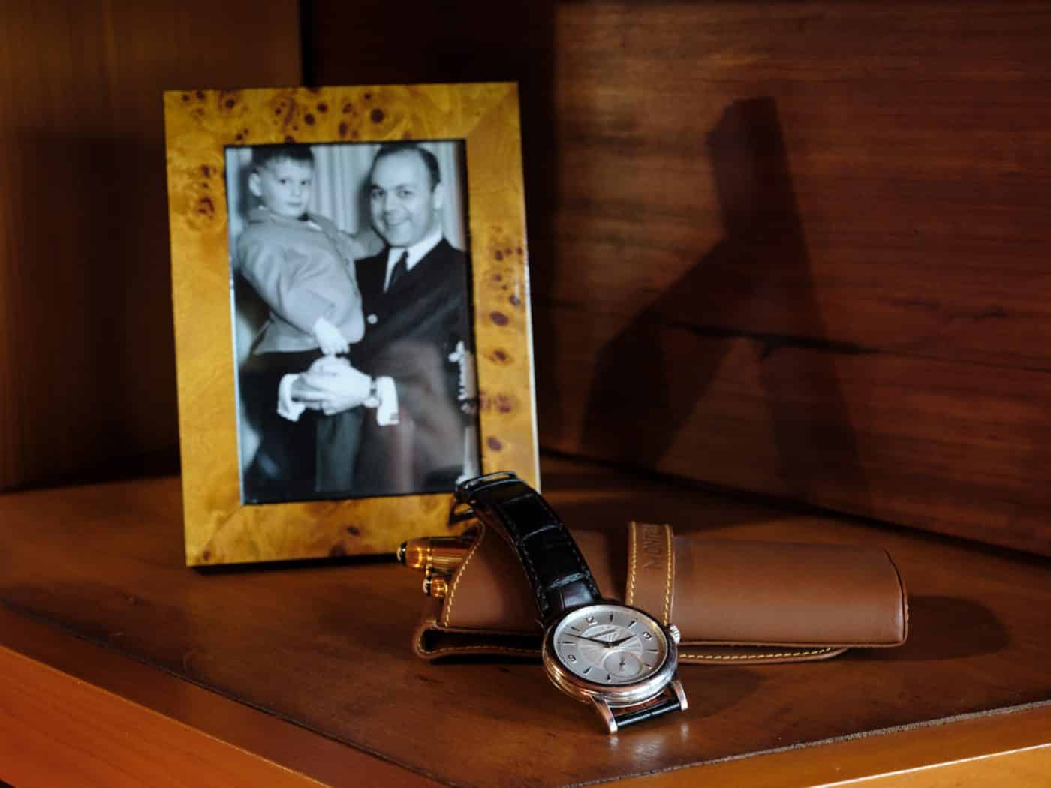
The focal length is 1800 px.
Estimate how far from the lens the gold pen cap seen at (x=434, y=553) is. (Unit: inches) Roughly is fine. Roughly 24 in.
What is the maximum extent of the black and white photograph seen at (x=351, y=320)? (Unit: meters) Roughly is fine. Roughly 0.14 m.
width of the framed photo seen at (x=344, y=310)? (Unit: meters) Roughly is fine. Roughly 0.14 m.
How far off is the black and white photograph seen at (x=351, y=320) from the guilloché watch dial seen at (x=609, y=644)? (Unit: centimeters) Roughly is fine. Roughly 20 cm.
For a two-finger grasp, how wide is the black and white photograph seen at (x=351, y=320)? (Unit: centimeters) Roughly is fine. Roughly 9 cm.
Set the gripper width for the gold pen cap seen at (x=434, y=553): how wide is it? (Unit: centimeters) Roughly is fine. Roughly 1 cm.
